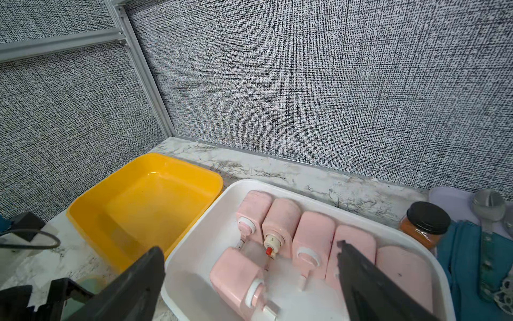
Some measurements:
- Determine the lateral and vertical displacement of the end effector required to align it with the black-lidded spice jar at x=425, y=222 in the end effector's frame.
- Right by 0.239 metres / down by 0.098 metres
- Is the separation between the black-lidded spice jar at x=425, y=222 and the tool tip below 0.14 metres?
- No
